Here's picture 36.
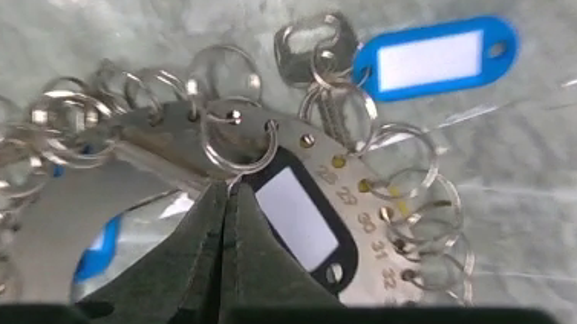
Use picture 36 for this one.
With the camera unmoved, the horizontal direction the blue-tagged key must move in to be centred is left.
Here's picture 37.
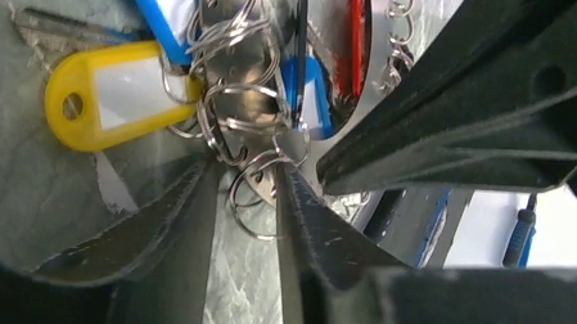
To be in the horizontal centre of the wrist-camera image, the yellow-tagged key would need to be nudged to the right.
